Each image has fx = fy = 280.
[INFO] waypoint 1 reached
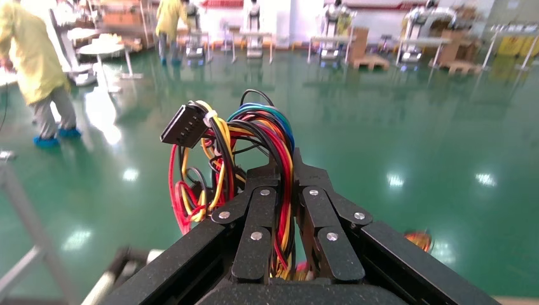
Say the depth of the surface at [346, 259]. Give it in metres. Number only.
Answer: 0.084
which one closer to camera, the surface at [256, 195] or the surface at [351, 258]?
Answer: surface at [351, 258]
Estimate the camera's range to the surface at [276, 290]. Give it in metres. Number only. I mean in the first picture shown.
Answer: 0.067
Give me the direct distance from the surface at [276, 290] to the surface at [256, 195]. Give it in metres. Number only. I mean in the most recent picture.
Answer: 0.059
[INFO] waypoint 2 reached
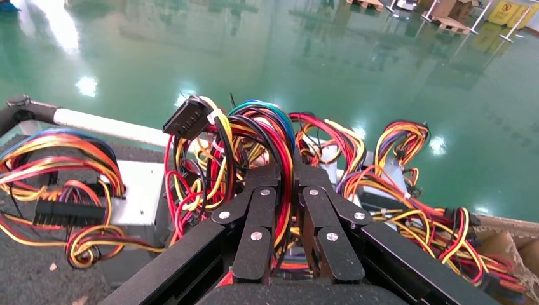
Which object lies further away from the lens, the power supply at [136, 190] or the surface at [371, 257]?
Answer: power supply at [136, 190]
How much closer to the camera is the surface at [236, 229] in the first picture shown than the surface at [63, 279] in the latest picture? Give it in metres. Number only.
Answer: 0.254
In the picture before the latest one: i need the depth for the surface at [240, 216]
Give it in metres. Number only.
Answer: 0.109
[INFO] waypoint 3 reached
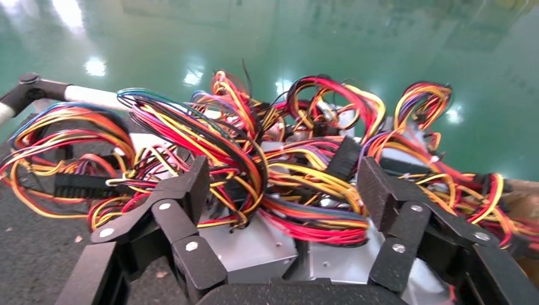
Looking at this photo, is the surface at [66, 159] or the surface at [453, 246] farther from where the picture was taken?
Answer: surface at [66, 159]
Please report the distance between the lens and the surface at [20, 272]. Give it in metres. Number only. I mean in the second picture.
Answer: 0.359
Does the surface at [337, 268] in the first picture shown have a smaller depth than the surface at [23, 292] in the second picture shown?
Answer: yes
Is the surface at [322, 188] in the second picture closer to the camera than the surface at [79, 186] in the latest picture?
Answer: yes
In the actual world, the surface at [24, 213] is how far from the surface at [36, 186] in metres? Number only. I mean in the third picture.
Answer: 0.139
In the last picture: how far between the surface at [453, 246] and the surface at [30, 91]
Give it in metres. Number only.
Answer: 0.596
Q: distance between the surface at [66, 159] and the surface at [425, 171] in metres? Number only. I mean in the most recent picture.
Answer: 0.388
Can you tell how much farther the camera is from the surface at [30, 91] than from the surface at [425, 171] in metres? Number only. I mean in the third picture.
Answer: 0.153
